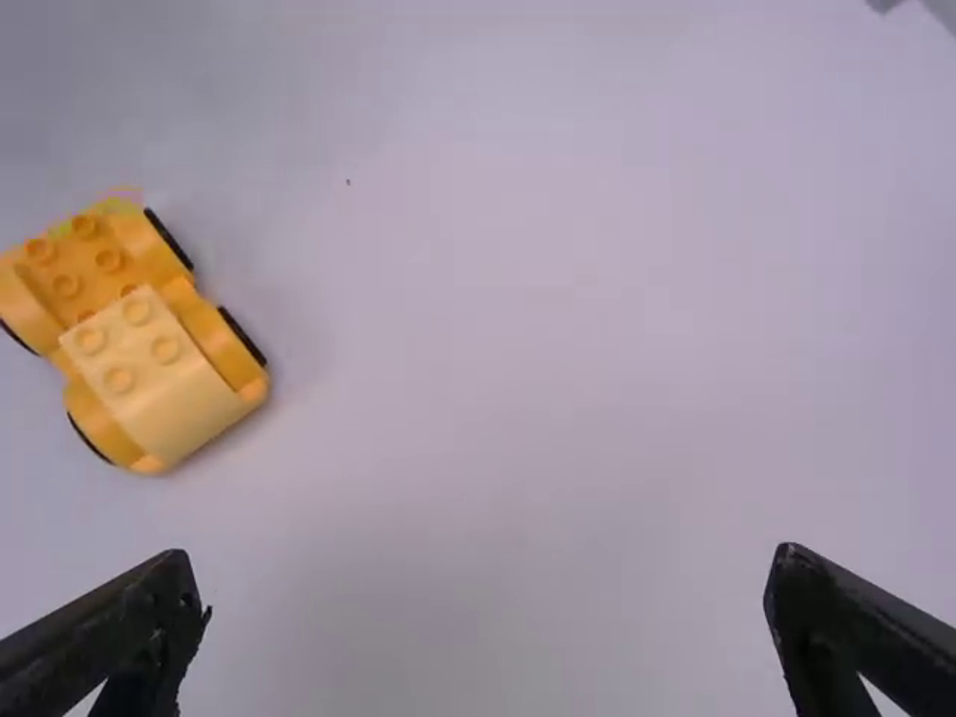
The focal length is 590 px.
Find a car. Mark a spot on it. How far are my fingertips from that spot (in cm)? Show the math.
Where the fingertips would meet: at (484, 580), depth ≈ 9.5 cm
Car: at (100, 298), depth ≈ 20.2 cm
Ahead = object depth − fingertip depth = 20.2 − 9.5 = 10.7 cm
Right of the fingertips ≈ -13.3 cm
Down from the fingertips ≈ -5.8 cm
Distance = √(ahead² + right² + down²) = √(10.7² + (-13.3)² + (-5.8)²) = 18.0 cm
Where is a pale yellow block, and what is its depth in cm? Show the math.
Position in the image: (135, 354)
Edge pixels: (100, 311), (203, 441)
Apparent size = √((203 − 100)² + (441 − 311)²) = 166 px
Real size ≈ 5.2 cm
Depth = focal length × real size / apparent size = 590 × 5.2 / 166 = 18.5 cm
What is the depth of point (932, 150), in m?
0.305
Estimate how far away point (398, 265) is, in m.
0.243
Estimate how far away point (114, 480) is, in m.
0.207
